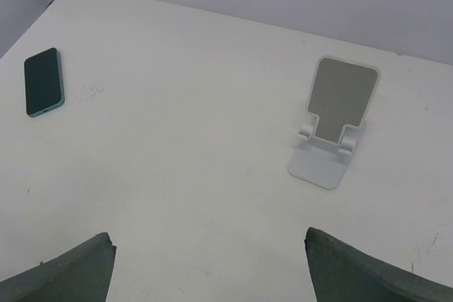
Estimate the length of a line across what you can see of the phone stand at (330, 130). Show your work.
Real size: about 14.2 cm
Edges: (315, 184), (350, 63)
Apparent size = sqrt((350 - 315)^2 + (184 - 63)^2) = 126 px
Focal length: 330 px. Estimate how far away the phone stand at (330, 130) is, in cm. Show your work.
Depth = focal length * real size / apparent size = 330 * 14.2 / 126 = 37.2 cm
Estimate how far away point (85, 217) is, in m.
0.46
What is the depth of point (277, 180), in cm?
42.4
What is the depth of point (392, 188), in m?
0.39
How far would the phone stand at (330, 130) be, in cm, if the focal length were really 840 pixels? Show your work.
Depth = focal length * real size / apparent size = 840 * 14.2 / 126 = 94.7 cm
